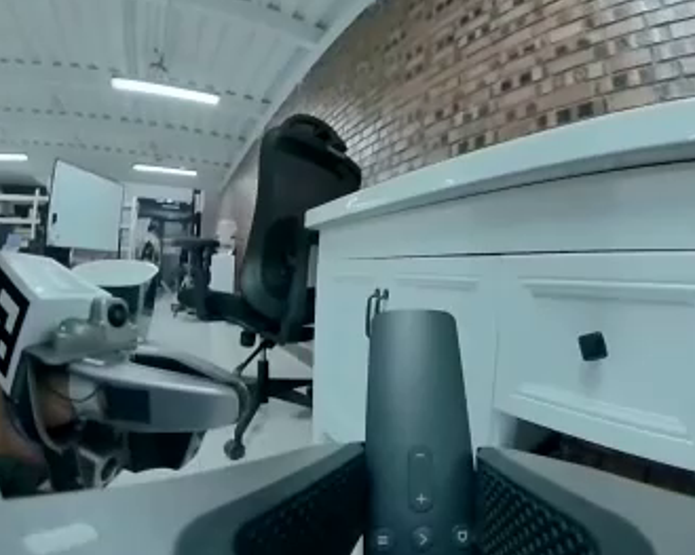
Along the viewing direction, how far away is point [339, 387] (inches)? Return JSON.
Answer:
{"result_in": 32.7}
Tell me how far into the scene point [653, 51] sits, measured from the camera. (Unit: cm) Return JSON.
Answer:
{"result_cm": 47.4}
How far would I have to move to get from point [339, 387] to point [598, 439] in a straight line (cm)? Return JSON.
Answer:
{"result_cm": 65.5}
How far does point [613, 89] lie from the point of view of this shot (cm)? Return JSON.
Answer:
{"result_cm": 58.5}
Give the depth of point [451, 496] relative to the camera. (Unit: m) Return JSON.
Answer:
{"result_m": 0.087}
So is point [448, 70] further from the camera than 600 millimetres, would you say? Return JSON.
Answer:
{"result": true}
